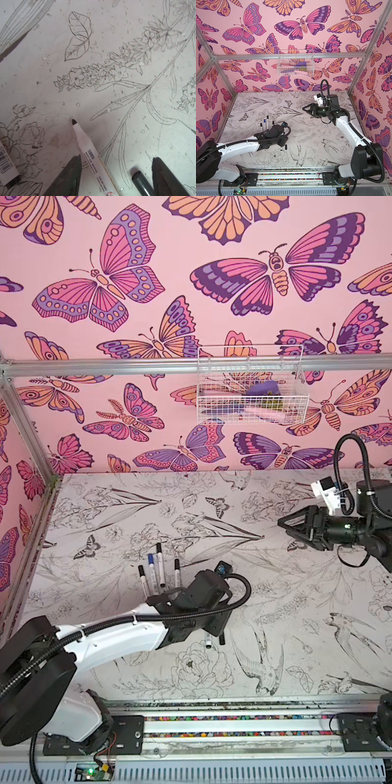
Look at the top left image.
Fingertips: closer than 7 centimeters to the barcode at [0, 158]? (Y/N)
N.
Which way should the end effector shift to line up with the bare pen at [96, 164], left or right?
Relative to the gripper, the bare pen at [96, 164] is on the left.
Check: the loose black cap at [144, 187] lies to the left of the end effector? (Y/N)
N.
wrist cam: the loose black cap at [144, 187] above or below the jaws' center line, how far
In the end effector frame, the vertical misalignment between the approach axis and the loose black cap at [144, 187] is 6 centimeters down.
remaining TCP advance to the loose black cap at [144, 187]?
Moving straight along its axis, the tool tip reaches the level of the loose black cap at [144, 187] after 2 centimeters.
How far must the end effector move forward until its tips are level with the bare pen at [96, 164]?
Counting only the direction the gripper points, the bare pen at [96, 164] is ahead of the jaw tips by 3 centimeters.
